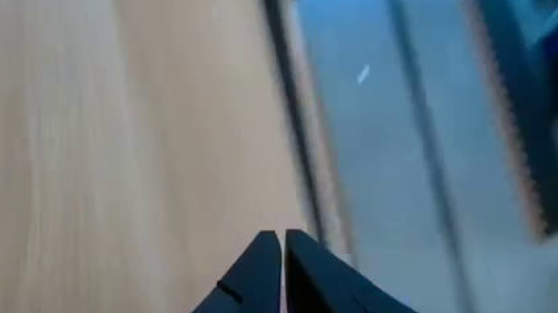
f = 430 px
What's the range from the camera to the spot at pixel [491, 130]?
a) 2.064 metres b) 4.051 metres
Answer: a
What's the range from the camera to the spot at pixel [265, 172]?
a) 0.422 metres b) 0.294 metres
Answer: b
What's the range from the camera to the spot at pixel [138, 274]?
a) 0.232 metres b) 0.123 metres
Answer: a
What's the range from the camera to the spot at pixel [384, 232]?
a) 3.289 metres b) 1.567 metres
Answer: b
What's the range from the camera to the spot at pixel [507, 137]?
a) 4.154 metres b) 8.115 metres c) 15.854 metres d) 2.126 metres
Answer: d
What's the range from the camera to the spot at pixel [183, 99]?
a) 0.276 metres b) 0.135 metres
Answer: a
